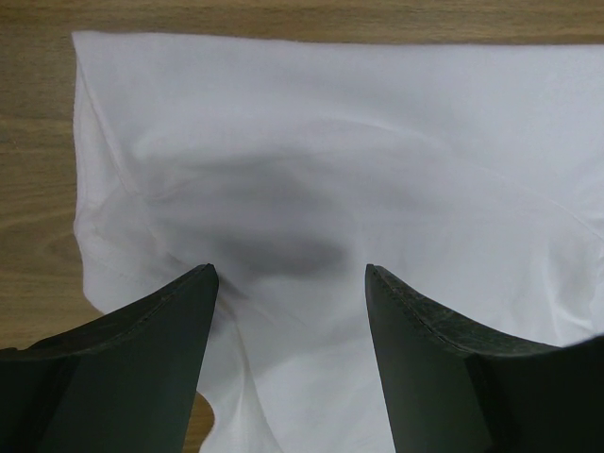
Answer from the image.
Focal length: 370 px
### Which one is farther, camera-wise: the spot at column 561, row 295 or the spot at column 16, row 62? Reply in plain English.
Given the spot at column 561, row 295 and the spot at column 16, row 62, the farther one from the lens is the spot at column 561, row 295.

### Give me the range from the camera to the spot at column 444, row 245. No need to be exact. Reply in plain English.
The camera is separated from the spot at column 444, row 245 by 0.17 m.

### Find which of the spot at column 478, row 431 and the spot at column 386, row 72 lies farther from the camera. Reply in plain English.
For the spot at column 478, row 431 versus the spot at column 386, row 72, the deeper object is the spot at column 386, row 72.

